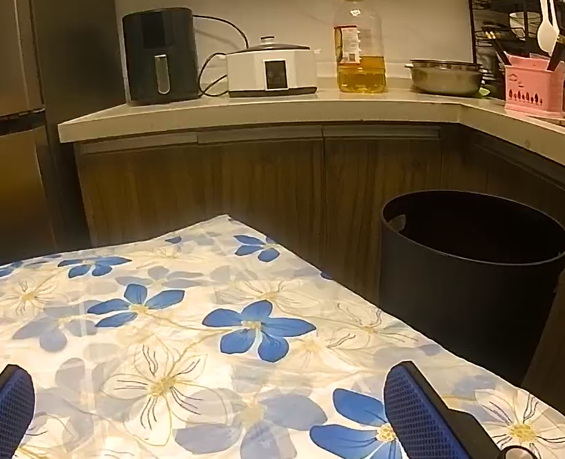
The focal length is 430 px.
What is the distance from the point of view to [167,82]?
46.19 inches

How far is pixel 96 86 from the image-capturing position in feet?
3.83

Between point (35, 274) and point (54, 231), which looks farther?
point (54, 231)

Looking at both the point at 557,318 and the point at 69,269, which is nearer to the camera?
the point at 69,269

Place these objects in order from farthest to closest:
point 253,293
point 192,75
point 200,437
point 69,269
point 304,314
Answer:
point 192,75, point 69,269, point 253,293, point 304,314, point 200,437

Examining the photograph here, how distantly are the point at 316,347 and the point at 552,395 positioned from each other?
0.55 m

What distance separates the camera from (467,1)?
1.36m

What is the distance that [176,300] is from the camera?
430mm

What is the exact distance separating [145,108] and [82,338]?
83.3 centimetres

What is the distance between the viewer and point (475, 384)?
0.31 meters

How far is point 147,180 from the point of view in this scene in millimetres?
1004

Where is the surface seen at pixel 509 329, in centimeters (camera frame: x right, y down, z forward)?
(22.4, 9.1, 36.4)

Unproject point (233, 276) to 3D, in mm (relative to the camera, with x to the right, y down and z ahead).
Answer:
(-59, 56, 507)

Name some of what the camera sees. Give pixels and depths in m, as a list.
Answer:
- oil bottle (360, 43): 1.216 m
- air fryer (158, 56): 1.146 m

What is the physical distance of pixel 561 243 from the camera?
16.20 inches

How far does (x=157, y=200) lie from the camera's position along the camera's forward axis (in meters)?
1.02

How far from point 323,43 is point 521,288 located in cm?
127.6

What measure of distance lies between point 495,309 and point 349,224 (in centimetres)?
71.3
